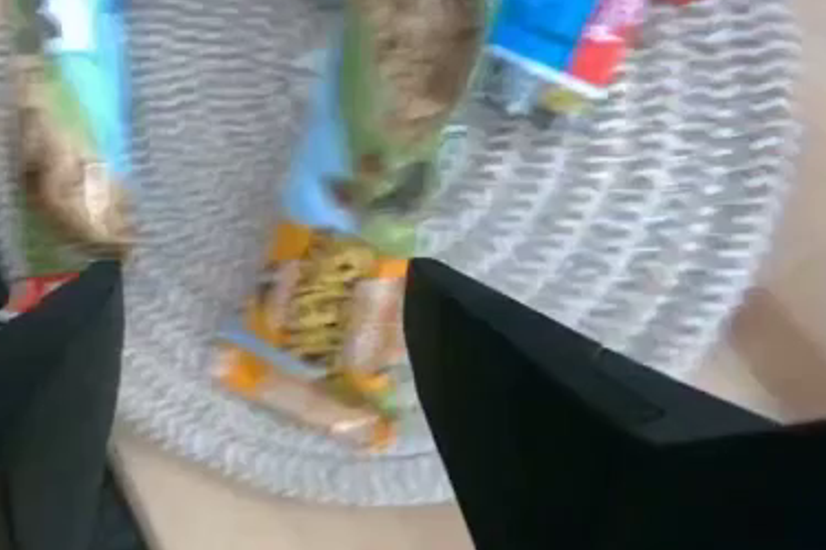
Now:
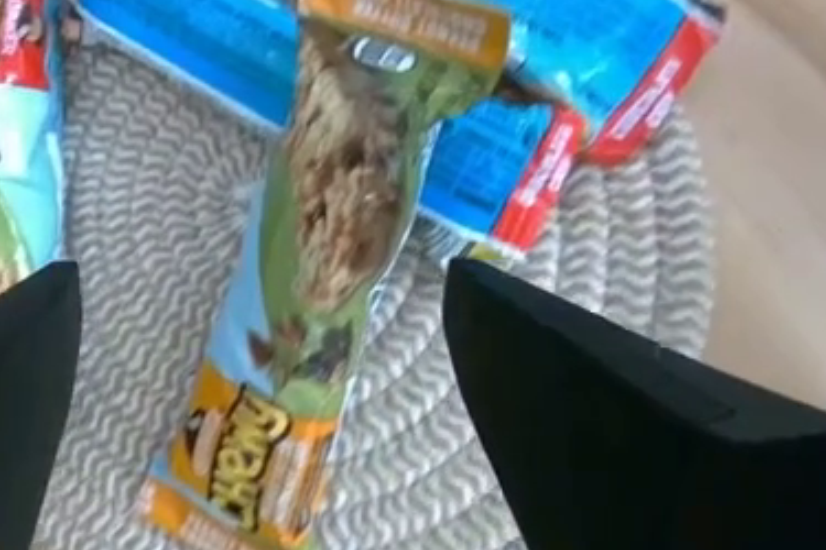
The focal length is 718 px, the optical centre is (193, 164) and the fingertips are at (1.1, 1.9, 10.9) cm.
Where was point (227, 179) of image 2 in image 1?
[290, 48]
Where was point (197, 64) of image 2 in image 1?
out of view
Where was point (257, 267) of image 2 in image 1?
[330, 110]
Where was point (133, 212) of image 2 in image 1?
[194, 89]
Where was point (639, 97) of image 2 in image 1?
out of view
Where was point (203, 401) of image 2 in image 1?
[276, 254]
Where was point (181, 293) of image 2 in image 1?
[247, 163]
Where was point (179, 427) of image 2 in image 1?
[251, 288]
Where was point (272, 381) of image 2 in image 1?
[351, 217]
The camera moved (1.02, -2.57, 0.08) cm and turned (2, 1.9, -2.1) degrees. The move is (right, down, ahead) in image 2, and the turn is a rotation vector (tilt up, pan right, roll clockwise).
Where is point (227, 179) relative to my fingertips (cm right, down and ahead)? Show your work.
In image 1: (290, 48)
Lens distortion: small
With the camera's turn undone = (290, 48) rotated by (-2, -1.9, 2.1) degrees = (269, 77)
Parallax in y = 77 − 179 = -102 px
Pixels from centre = 77 − 164 = -87 px
Depth = (focal length × move down − pixels from centre × move ahead) / parallax = (718 × (-2.57) − (-87) × 0.08) / (-102) = (-1845.26 − (-6.96)) / (-102) = -1838.3 / (-102) = 18.0 cm
Right of the camera = (x − centre x) × depth / focal length = (227 − 193) × 18.0 / 718 = 0.9 cm
Down from the camera = (y − centre y) × depth / focal length = (179 − 164) × 18.0 / 718 = 0.4 cm
Offset = (right, down, depth) − fingertips = (0.9, 0.4, 18.0) − (1.1, 1.9, 10.9) = (-0.2, -1.5, 7.1) cm
Is that point where the fingertips would close? no
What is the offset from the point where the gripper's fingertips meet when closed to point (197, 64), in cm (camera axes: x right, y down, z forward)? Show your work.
In image 1: out of view, so can't triangulate
Estimated depth ≈ 16.4 cm
Right of the camera = (x − centre x) × depth / focal length = (197 − 193) × 16.4 / 718 = 0.1 cm
Down from the camera = (y − centre y) × depth / focal length = (64 − 164) × 16.4 / 718 = -2.3 cm
Offset = (right, down, depth) − fingertips = (0.1, -2.3, 16.4) − (1.1, 1.9, 10.9) = (-1.0, -4.2, 5.5) cm
Is that point where the fingertips would close? no
